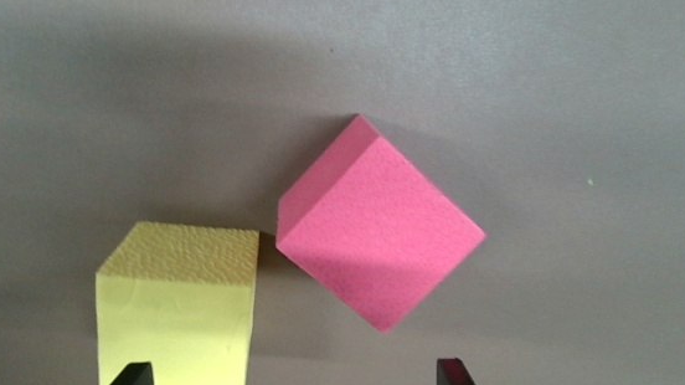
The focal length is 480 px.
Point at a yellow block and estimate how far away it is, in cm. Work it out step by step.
Pixel: (174, 287)
Edge pixels: (97, 312), (251, 323)
Size in the image = √((251 − 97)² + (323 − 312)²) = 154 px
Real size ≈ 6.0 cm
Depth = focal length × real size ÷ size in the image = 480 × 6.0 ÷ 154 = 18.7 cm
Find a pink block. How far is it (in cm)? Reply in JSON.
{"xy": [376, 232], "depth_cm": 18.4}
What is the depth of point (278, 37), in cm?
21.7
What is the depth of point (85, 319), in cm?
25.3
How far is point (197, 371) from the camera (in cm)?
19.9
